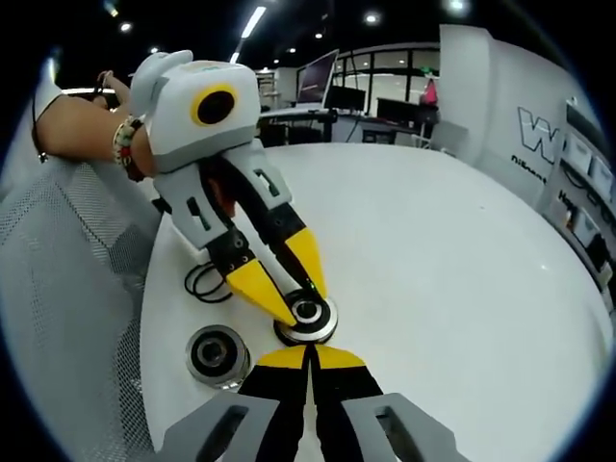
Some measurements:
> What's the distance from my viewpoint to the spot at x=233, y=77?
About 7.9 centimetres.
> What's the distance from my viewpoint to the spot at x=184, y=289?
About 15.6 centimetres.
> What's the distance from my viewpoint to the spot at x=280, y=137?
About 306.4 centimetres.
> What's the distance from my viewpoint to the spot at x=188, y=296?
About 15.0 centimetres.
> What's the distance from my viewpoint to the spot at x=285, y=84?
About 399.3 centimetres.
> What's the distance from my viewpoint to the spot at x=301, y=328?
About 12.0 centimetres.
